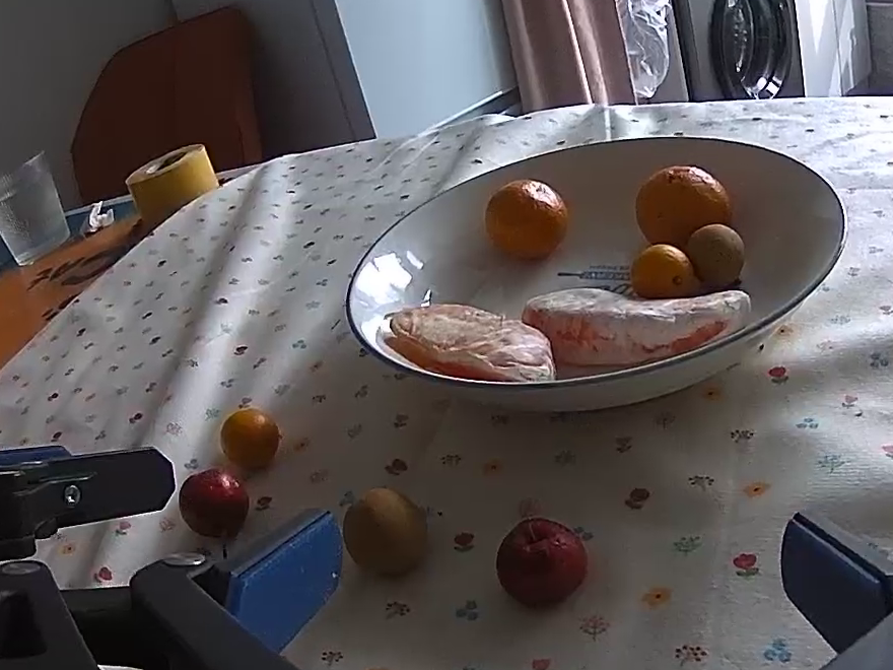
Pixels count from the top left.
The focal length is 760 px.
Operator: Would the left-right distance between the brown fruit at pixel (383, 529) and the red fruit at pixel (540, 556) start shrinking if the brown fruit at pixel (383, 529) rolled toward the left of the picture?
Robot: No
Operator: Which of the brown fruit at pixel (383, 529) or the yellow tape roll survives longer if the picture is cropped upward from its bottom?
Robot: The yellow tape roll
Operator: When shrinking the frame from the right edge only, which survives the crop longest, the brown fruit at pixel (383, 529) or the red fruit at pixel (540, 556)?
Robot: The brown fruit
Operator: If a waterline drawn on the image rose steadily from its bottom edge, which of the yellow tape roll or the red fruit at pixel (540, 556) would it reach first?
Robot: The red fruit
